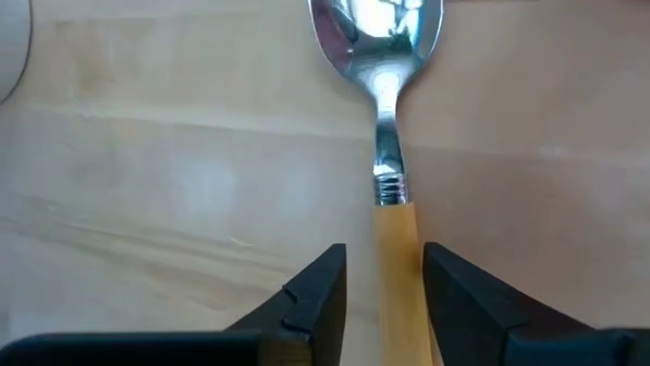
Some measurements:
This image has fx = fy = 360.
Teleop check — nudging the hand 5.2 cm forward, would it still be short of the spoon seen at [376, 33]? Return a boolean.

false

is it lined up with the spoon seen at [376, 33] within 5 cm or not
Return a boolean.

false

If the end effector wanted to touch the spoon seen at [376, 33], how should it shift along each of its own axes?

0.3 cm to the left, 6.5 cm up, 3.1 cm forward

